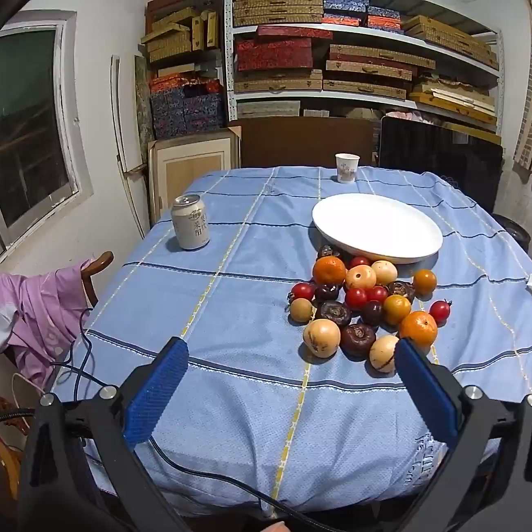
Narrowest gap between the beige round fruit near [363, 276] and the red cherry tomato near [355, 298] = 1.5 cm
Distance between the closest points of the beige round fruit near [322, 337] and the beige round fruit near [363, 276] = 8.5 cm
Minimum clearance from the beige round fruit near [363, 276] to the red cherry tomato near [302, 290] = 4.8 cm
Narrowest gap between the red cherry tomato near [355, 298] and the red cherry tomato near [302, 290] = 4.0 cm
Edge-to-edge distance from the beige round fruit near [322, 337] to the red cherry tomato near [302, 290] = 5.8 cm
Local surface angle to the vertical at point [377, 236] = 87°
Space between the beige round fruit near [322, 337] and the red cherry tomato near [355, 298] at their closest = 5.5 cm
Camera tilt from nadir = 55°
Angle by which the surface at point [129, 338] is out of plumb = 90°
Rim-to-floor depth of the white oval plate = 3.0 cm
